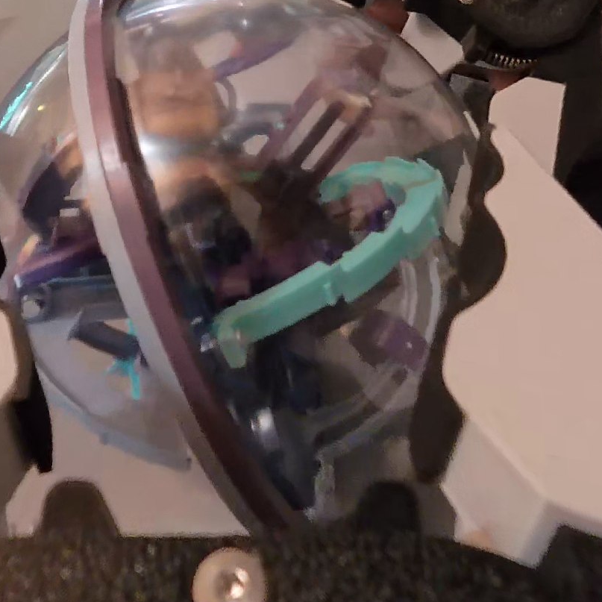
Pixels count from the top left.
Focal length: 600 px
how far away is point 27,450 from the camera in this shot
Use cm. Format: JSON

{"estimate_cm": 7}

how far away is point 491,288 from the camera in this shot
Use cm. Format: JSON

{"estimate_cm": 9}

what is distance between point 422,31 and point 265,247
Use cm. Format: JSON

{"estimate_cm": 16}

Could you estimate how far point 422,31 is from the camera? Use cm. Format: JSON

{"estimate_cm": 23}

